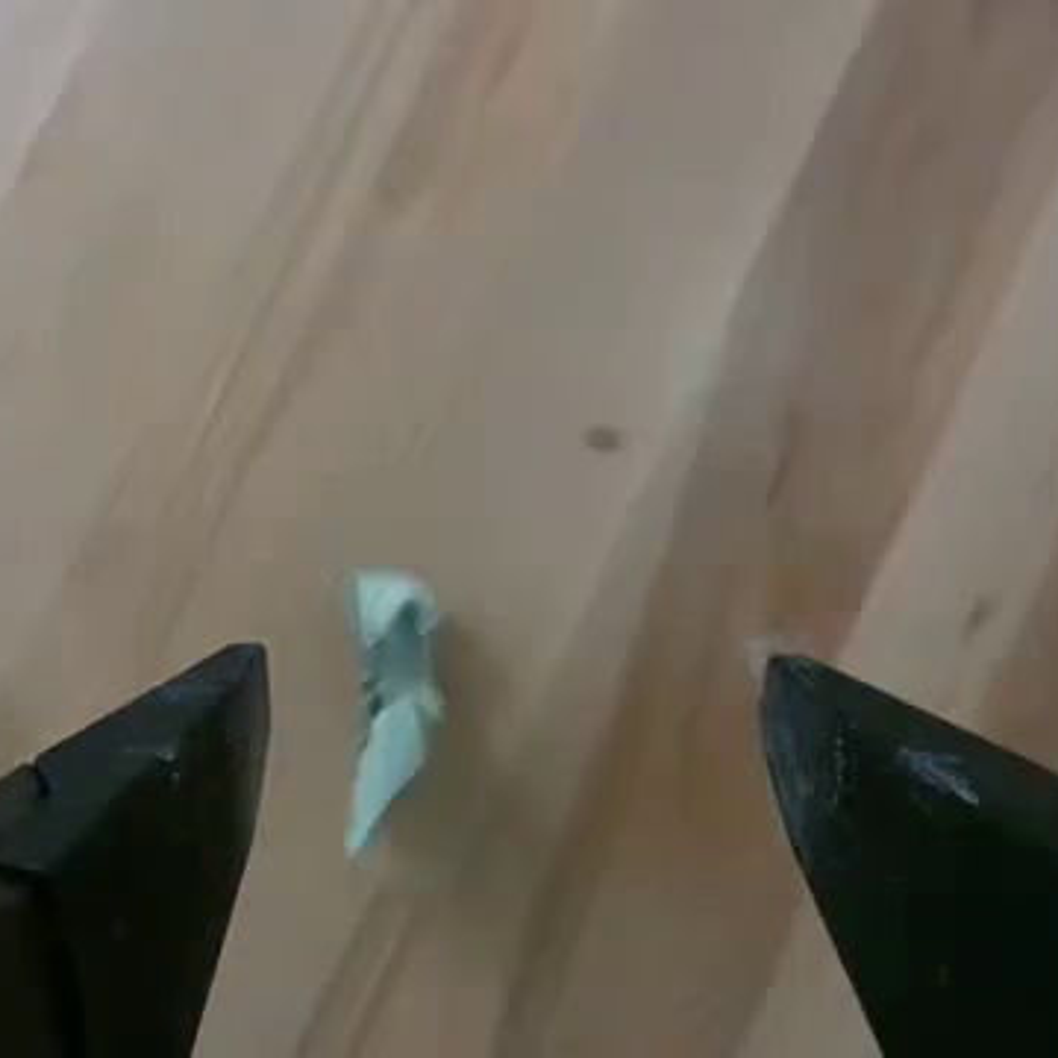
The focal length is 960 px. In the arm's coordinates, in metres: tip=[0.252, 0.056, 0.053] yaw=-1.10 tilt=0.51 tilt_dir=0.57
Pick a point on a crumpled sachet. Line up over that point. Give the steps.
Crumpled sachet: at (389, 709)
Going straight down, the gripper lands at: (521, 698)
Gap right in the image ≈ -0.024 m
Gap up in the image ≈ -0.003 m
Image right, in the arm's axes = (cos(yaw), sin(yaw)) = (cos(-1.10), sin(-1.10)) = (0.454, -0.891)
Image up, in the arm's axes = (-sin(yaw), cos(yaw)) = (0.891, 0.454)
Move = gap right × image right + gap up × image up = -0.024 × (0.454, -0.891) + (-0.003) × (0.891, 0.454) = (-0.014, 0.020) m
Target = tip + move = (0.252, 0.056) + (-0.014, 0.020) = (0.238, 0.076) m
Length of the move = √((-0.014)² + 0.020²) = 0.024 m
Already lined up (within 0.02 m)? 0.024 ≥ 0.02, so no
